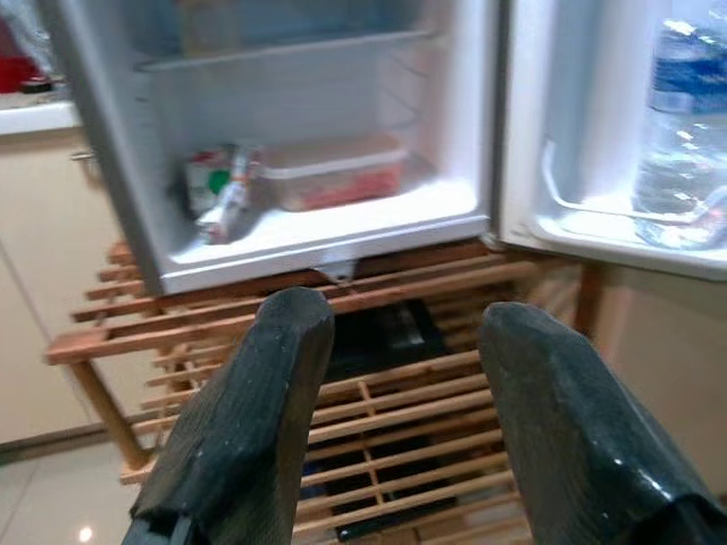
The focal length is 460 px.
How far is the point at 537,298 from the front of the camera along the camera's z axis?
0.589 metres

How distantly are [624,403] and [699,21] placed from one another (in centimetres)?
34.5

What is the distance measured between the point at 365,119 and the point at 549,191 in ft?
1.158

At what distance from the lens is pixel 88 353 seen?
0.456 meters

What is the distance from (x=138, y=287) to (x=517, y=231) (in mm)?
436

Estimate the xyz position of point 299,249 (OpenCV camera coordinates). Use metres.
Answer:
(-0.077, -0.028, 0.528)

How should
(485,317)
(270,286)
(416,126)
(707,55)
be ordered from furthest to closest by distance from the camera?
(416,126), (270,286), (707,55), (485,317)

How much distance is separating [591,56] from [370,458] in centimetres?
60.6

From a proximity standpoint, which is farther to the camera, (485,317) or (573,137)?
(573,137)

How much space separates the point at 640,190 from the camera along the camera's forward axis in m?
0.375

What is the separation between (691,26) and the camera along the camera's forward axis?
0.299 metres

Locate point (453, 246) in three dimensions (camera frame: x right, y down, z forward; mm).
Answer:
(107, -33, 571)

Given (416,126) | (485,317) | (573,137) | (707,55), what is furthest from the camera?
(416,126)

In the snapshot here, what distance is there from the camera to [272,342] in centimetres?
7.2

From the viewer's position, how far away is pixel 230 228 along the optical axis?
1.752 ft

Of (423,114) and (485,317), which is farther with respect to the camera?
(423,114)

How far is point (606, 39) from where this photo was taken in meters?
0.370

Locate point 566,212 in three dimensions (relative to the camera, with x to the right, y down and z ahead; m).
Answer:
(0.178, -0.054, 0.411)

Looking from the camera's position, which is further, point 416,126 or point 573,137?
point 416,126

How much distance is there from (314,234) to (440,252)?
155 millimetres

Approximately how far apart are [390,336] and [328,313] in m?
0.584

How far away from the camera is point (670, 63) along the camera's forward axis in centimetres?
30.6

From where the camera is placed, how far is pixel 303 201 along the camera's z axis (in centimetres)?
58.9
